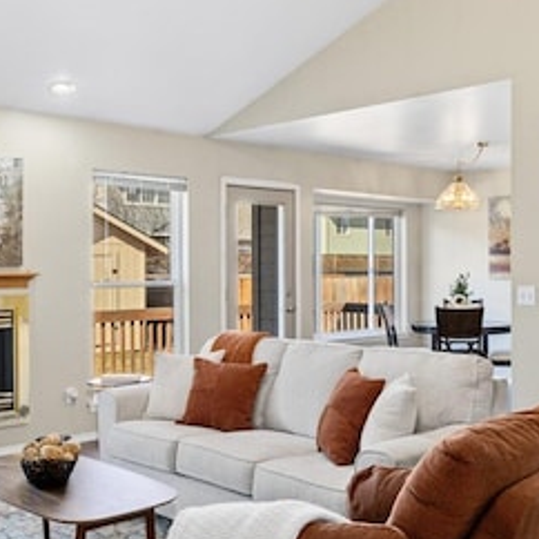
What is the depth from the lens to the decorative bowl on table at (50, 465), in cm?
305.9
